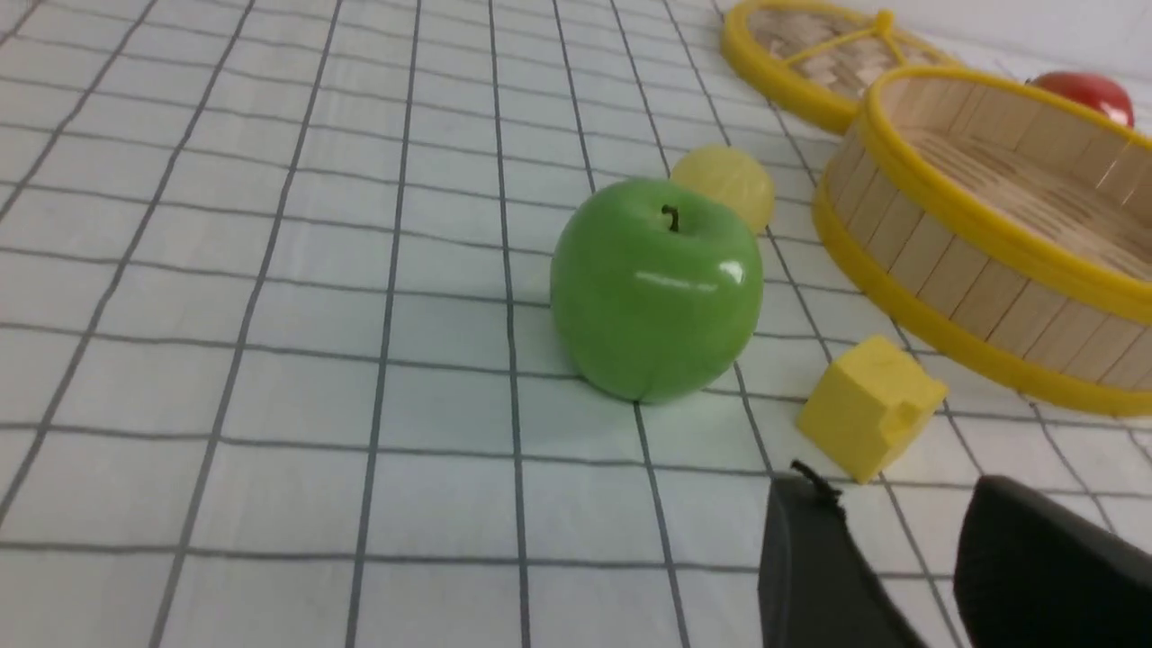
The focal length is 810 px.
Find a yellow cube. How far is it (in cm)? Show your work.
Position in the image: (874, 401)
Opposite edges: (827, 455), (910, 357)
Size in pixels = √((910 - 827)² + (455 - 357)²) = 128 px
True size ≈ 4.9 cm
Distance from the camera = focal length · true size / size in pixels = 810 · 4.9 / 128 = 31.0 cm
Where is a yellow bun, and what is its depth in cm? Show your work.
Position in the image: (717, 169)
Opposite edges: (688, 154), (773, 207)
Size in pixels = √((773 - 688)² + (207 - 154)²) = 100 px
True size ≈ 5.0 cm
Distance from the camera = focal length · true size / size in pixels = 810 · 5.0 / 100 = 40.5 cm
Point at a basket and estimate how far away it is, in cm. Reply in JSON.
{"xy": [954, 257], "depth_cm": 37.0}
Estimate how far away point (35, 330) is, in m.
0.272
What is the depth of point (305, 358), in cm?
29.2
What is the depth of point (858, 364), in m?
0.307
